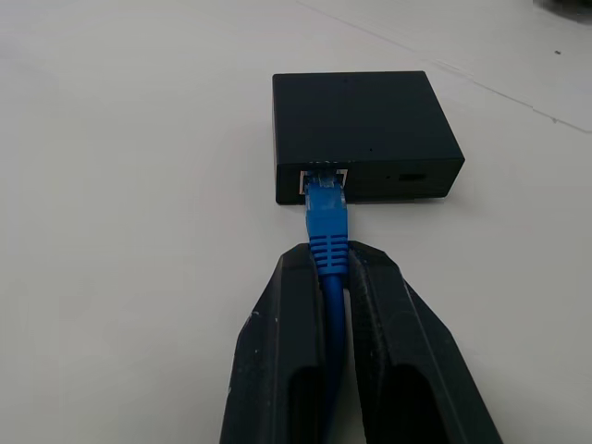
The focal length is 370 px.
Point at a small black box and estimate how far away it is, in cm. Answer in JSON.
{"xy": [376, 127], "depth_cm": 11.8}
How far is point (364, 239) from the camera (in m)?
0.120
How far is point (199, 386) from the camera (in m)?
0.090
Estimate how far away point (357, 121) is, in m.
0.120
